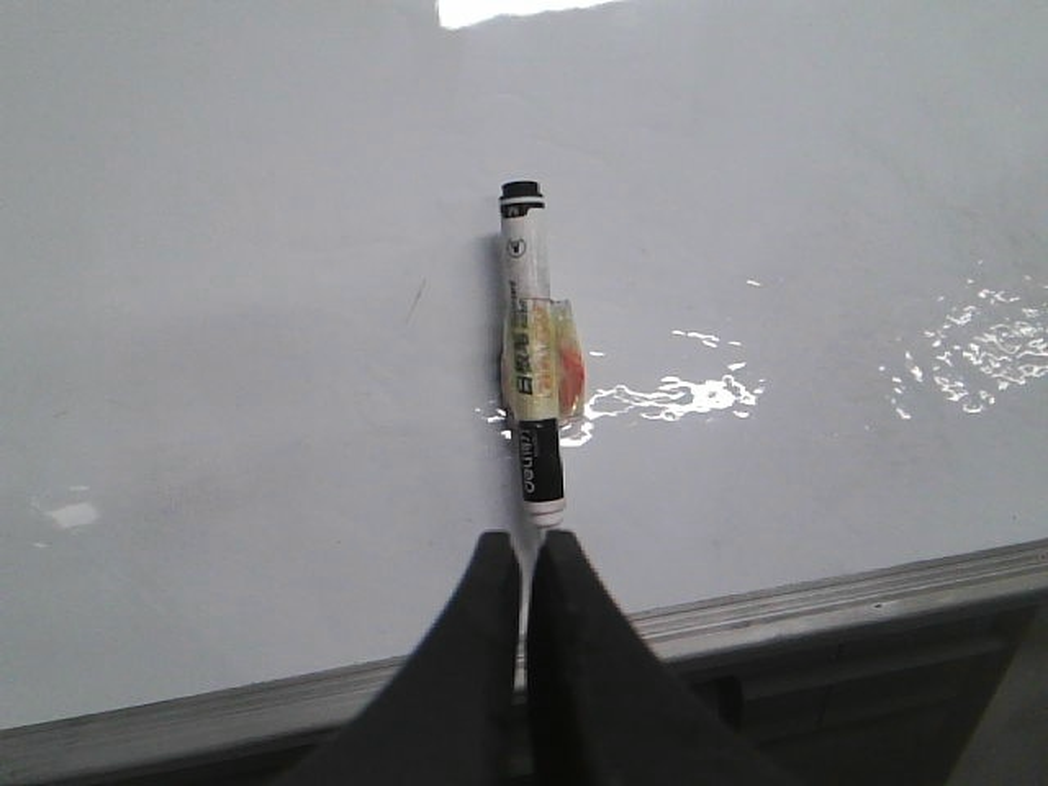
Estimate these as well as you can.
- How much jaw opening does the marker require, in cm?
- ~1.5 cm
- Give an estimate of the overall length of the marker. Answer in cm.
- ~11.6 cm
